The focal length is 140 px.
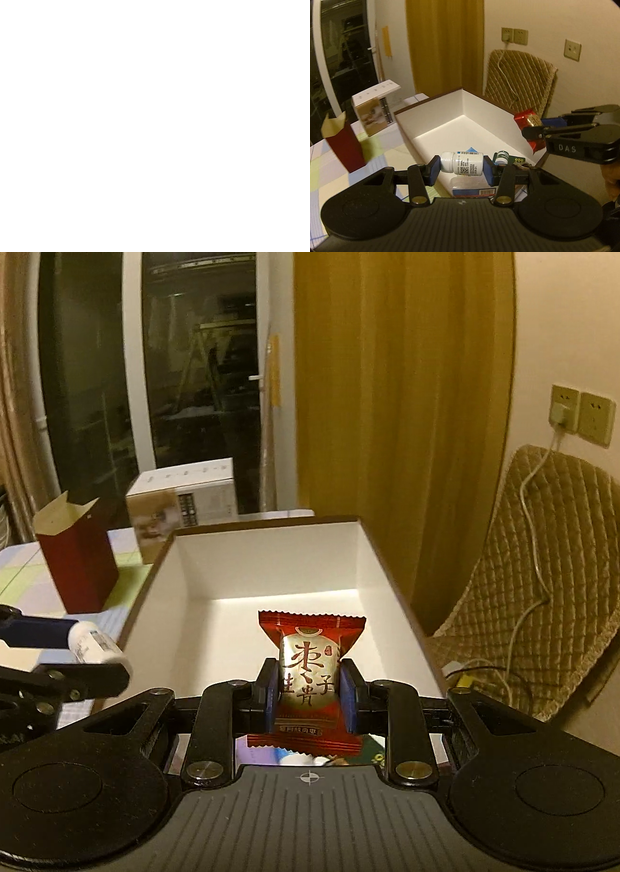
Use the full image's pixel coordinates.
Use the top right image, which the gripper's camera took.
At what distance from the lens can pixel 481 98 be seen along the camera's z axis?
0.428 meters

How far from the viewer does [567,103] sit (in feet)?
1.969

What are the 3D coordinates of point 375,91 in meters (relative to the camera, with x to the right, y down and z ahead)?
(-0.314, -0.114, 0.452)

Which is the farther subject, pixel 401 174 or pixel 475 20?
pixel 475 20

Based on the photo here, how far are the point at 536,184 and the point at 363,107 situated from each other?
1.640 ft

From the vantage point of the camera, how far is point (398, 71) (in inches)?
31.64

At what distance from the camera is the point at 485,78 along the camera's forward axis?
964 mm

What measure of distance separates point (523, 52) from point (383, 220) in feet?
2.655

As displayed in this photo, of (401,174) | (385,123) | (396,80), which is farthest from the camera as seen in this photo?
(396,80)

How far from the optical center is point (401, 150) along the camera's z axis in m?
0.408

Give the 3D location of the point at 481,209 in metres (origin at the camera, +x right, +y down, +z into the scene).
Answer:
(0.009, 0.038, 0.054)

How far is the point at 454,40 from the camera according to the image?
699mm

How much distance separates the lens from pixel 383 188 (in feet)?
0.214

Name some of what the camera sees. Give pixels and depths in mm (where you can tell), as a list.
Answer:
- patterned table (338, 174)
- white open box (465, 108): 520 mm
- small green-labelled bottle (501, 156): 341 mm
- packet (525, 117): 199 mm
- white pill bottle (462, 163): 137 mm
- green card (518, 160): 357 mm

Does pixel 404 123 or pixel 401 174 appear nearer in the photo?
pixel 401 174

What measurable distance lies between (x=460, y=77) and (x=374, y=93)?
1.790ft

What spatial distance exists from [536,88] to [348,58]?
1.837m

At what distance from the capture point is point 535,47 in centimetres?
60.8
